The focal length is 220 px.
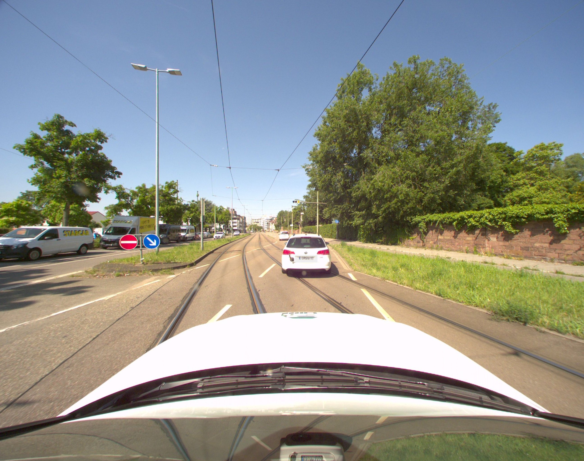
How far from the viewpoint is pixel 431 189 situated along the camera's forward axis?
53.3 ft

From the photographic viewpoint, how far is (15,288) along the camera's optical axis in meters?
5.91

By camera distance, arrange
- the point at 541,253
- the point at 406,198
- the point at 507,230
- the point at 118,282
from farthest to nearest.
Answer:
the point at 406,198
the point at 507,230
the point at 541,253
the point at 118,282

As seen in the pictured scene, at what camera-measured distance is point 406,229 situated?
1853 cm

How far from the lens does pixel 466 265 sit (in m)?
7.98

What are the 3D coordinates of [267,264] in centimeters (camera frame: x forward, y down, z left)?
(1040, 165, 138)

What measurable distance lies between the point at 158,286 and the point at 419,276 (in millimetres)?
7648

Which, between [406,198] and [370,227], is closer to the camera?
[406,198]

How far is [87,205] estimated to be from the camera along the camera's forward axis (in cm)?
1922

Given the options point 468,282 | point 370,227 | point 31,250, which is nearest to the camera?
point 468,282

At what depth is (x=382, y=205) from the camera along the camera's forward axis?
60.2ft

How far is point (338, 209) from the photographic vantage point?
26214 mm

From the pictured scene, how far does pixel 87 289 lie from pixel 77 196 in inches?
645

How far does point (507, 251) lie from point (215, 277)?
1403 centimetres

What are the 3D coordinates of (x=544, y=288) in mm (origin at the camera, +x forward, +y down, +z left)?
(4905, 1306, -5579)

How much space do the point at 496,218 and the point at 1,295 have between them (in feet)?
61.5

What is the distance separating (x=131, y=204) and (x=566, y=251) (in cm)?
3623

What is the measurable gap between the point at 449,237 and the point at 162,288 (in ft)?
53.7

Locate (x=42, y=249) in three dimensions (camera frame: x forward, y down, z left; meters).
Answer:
(12.37, 1.16, 14.36)

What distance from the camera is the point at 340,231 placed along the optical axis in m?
33.0

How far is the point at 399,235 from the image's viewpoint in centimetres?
1956

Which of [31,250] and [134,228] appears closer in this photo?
[31,250]

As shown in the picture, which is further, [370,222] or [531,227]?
[370,222]
